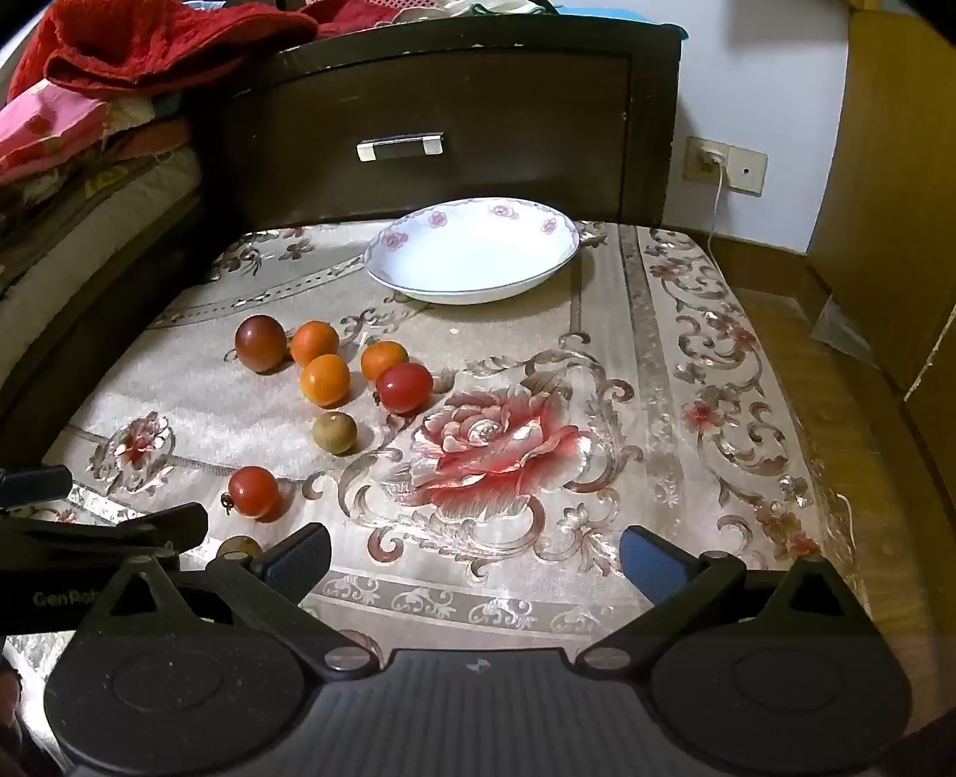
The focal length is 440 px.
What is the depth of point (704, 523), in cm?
19.3
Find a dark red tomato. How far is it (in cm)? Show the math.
Location: (403, 387)
Edge pixels: (382, 403), (427, 369)
Span in the image = √((427 - 382)² + (403 - 369)²) = 56 px
Actual span ≈ 3.3 cm
Distance = focal length × actual span / span in the image = 440 × 3.3 / 56 = 25.9 cm
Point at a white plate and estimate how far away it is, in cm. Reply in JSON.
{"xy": [483, 249], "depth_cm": 37.9}
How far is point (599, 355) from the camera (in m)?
0.284
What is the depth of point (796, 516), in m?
0.186
